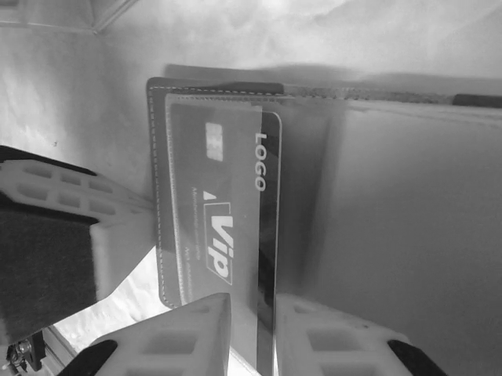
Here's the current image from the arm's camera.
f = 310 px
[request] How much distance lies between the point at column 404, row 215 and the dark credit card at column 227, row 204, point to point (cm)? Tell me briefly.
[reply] That's roughly 5.2 centimetres.
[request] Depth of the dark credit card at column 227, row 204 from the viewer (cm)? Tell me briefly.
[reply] 10.1 centimetres or so.
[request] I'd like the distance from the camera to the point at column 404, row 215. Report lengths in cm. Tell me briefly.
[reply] 8.0 centimetres or so.
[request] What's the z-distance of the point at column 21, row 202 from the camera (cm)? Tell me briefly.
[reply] Depth: 9.8 centimetres.
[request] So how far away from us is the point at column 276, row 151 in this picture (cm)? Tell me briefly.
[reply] It's 8.5 centimetres away.
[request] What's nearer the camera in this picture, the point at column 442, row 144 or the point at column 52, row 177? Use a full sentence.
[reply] The point at column 442, row 144 is closer to the camera.
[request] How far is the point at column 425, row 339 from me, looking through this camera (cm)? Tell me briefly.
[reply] Its depth is about 8.3 centimetres.
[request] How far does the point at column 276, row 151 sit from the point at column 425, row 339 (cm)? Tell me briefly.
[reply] Around 6.6 centimetres, point to point.
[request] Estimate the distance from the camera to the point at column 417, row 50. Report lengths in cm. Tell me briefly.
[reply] Around 7.1 centimetres.
